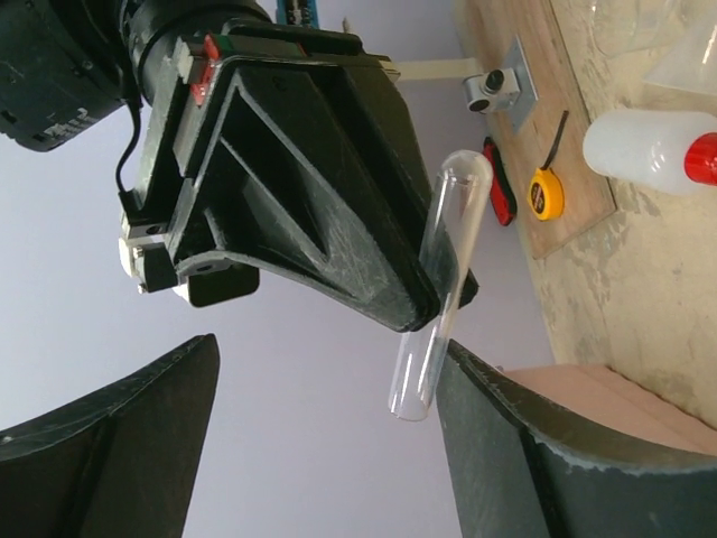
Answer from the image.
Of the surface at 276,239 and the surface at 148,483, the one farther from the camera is the surface at 276,239.
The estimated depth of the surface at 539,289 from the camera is 74.0 cm.
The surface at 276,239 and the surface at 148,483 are 8.3 cm apart.
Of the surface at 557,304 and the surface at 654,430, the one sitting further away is the surface at 557,304.
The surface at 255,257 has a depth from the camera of 15.8 cm.
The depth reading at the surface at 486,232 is 79.1 cm.
